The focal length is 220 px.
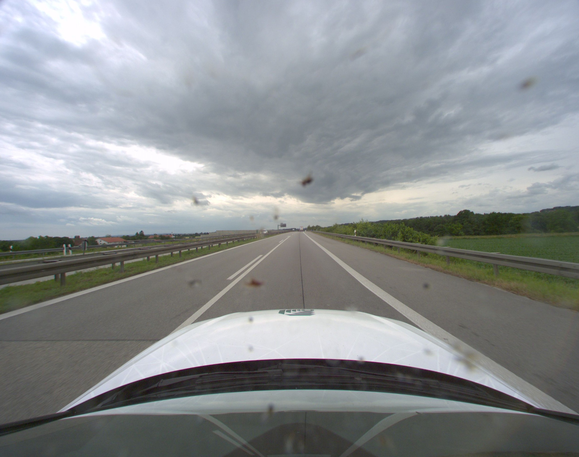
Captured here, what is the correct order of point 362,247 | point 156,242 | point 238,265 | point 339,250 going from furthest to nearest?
point 156,242 > point 362,247 > point 339,250 > point 238,265

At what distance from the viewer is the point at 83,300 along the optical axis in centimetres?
478

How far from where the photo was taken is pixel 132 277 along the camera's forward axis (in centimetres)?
707

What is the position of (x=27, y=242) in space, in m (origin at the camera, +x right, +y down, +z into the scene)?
(-38.85, 2.14, 31.60)

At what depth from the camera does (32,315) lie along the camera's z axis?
3972 millimetres

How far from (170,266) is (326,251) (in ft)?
30.0

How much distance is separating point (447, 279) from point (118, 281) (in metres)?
9.72

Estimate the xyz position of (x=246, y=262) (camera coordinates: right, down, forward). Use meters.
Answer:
(-2.19, 1.62, 10.16)

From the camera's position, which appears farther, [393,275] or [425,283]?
[393,275]

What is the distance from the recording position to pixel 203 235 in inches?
2086

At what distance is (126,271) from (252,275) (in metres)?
5.08

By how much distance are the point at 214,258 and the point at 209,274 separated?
4188 millimetres

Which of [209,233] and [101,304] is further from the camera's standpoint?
[209,233]

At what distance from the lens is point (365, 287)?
554cm

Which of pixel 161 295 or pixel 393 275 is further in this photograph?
pixel 393 275

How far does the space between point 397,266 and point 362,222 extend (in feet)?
73.7

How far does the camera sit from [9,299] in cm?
474

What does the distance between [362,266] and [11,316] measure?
913 cm

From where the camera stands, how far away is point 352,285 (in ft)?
18.9

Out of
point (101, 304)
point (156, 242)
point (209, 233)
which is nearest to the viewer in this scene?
point (101, 304)

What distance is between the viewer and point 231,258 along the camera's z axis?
1168cm

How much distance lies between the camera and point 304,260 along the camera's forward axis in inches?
409

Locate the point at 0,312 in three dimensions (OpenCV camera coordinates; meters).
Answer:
(-5.52, 1.58, 4.08)
